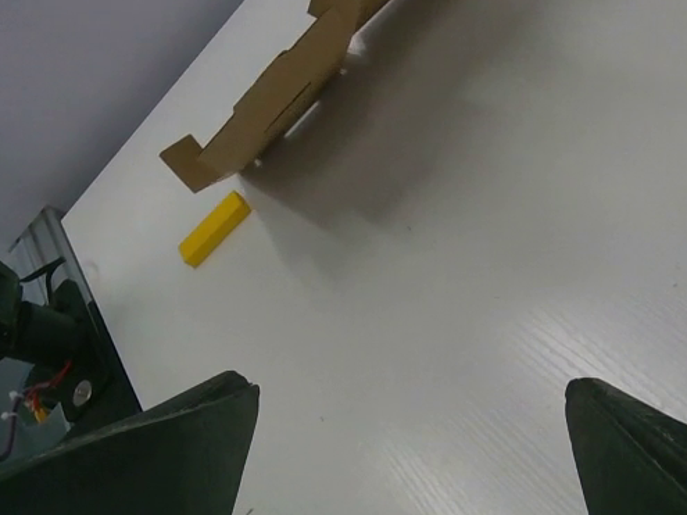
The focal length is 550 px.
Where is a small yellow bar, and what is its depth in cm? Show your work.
Pixel: (232, 210)
Edges: (184, 258), (243, 200)
Size in the image = √((243 − 184)² + (258 − 200)²) = 83 px
Actual size ≈ 8.7 cm
Depth = focal length × actual size / size in the image = 550 × 8.7 / 83 = 57.7 cm
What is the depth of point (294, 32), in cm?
64.5
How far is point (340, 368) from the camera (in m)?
0.431
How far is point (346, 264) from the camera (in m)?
0.469
